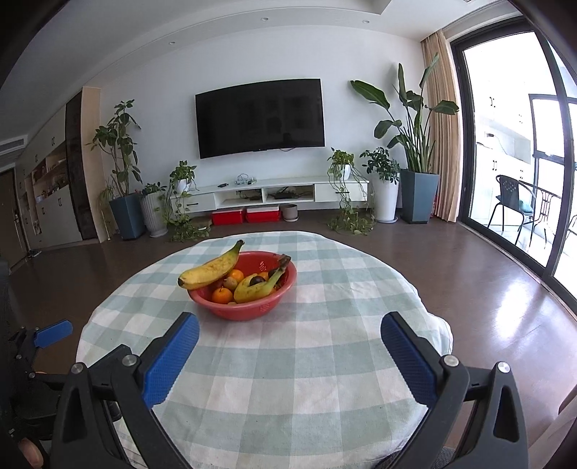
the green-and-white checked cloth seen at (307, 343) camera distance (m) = 0.30
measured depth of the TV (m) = 1.92
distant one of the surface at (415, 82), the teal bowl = no teal bowl visible
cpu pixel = can't see any cpu
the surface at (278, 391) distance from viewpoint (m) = 0.23
